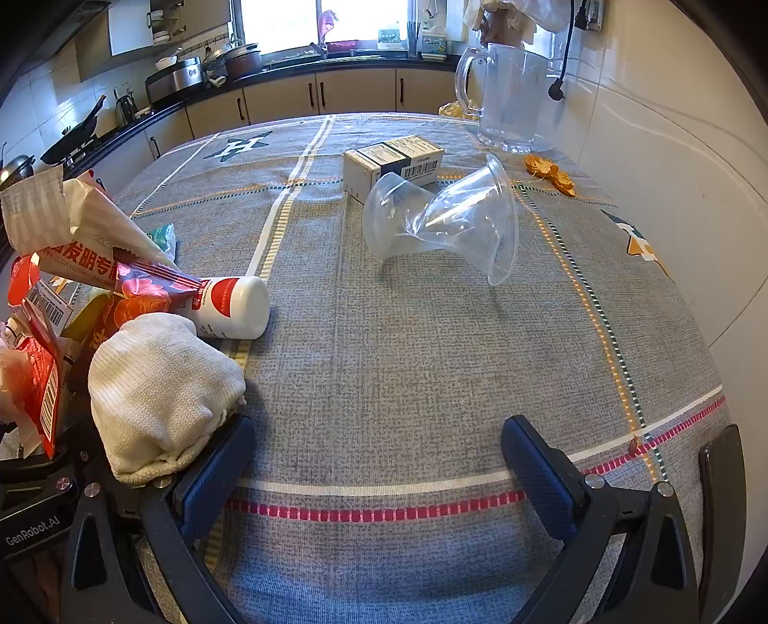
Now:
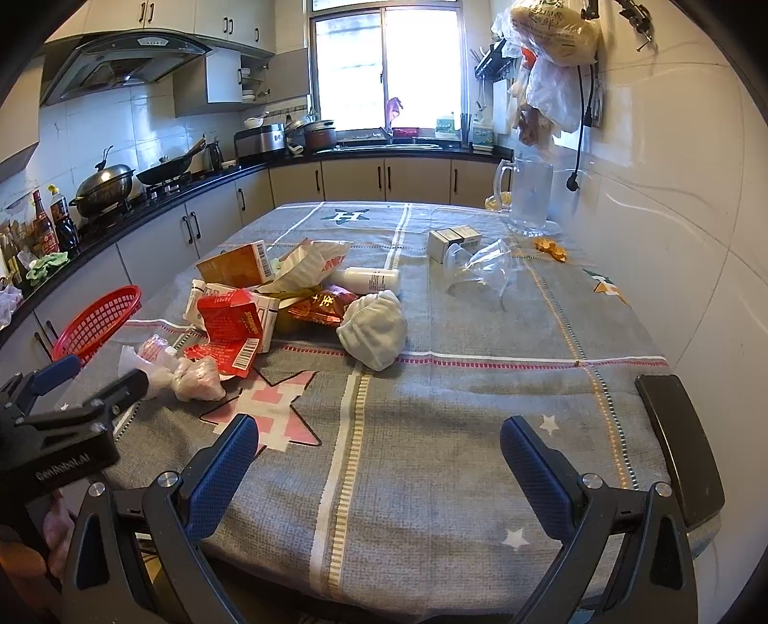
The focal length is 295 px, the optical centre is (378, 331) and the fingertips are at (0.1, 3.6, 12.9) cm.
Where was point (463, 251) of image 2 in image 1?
[408, 186]
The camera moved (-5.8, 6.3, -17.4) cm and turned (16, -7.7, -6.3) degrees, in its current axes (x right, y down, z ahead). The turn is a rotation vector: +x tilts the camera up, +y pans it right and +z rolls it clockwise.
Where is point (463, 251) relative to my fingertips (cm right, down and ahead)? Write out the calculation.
Same point in image 1: (408, 186)
Lens distortion: small
Without the rotation = (408, 186) rotated by (-16, 7.7, 6.3) degrees = (455, 282)
Disparity in y = 282 − 251 = 31 px
Pixels from centre = 282 − 331 = -49 px
Depth = (focal length × move down − pixels from centre × move ahead) ÷ disparity = (295 × 6.3 − (-49) × (-17.4)) ÷ 31 = (1858.5 − 852.6) ÷ 31 = 1005.9 ÷ 31 = 32.4 cm
Right of the camera ≈ 9.8 cm
Down from the camera ≈ -9.2 cm
Offset = (right, down, depth) − fingertips = (9.8, -9.2, 32.4) − (0.1, 3.6, 12.9) = (9.7, -12.8, 19.5) cm
Would the fingertips close on that exact spot? no
